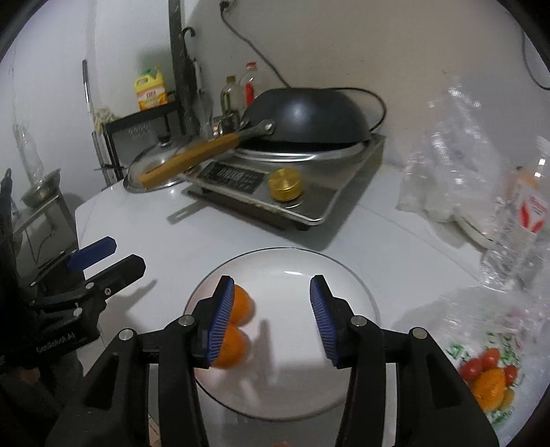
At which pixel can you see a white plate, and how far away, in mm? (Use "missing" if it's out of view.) 337,272, 210mm
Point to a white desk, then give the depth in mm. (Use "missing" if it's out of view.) 144,213, 386mm
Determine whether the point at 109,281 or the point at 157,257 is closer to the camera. The point at 109,281
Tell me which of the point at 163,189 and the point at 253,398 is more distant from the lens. The point at 163,189
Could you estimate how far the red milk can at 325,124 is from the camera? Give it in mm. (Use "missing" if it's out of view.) missing
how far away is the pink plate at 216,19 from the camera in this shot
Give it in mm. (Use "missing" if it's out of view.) missing
